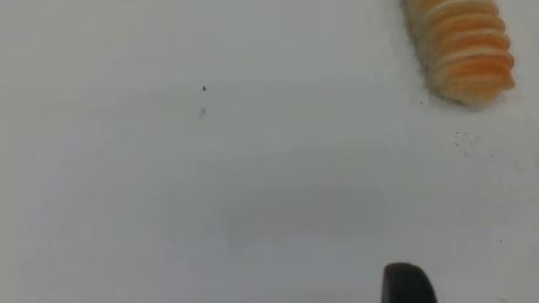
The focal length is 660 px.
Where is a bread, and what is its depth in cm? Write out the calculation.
Location: (457, 30)
Opposite edges: (411, 37), (496, 5)
Apparent span = sqrt((496 - 411)^2 + (37 - 5)^2) = 91 px
Physical span ≈ 6.6 cm
Depth = focal length * physical span / apparent span = 660 * 6.6 / 91 = 47.9 cm
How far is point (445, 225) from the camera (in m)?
0.447
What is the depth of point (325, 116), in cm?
49.0
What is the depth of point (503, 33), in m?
0.476
